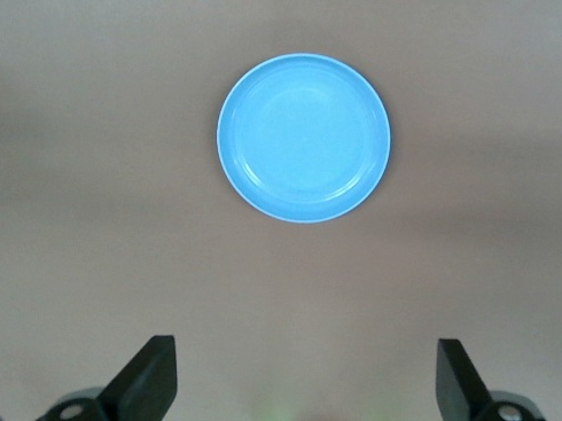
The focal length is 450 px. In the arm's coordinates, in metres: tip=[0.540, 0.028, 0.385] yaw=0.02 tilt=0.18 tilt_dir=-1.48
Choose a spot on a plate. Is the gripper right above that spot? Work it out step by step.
Plate: pixel (303, 125)
Spot straight below the gripper: (323, 141)
Error right in the image ~ -0.023 m
Error up in the image ~ 0.019 m
Image right, in the arm's axes = (cos(yaw), sin(yaw)) = (cos(0.02), sin(0.02)) = (1.000, 0.020)
Image up, in the arm's axes = (-sin(yaw), cos(yaw)) = (-0.020, 1.000)
Move = error right * image right + error up * image up = -0.023 * (1.000, 0.020) + 0.019 * (-0.020, 1.000) = (-0.023, 0.019) m
Target = tip + move = (0.540, 0.028) + (-0.023, 0.019) = (0.517, 0.047) m
Length of the move = sqrt((-0.023)**2 + 0.019**2) = 0.030 m
Lined up (within 0.02 m)? 0.030 >= 0.02, so no
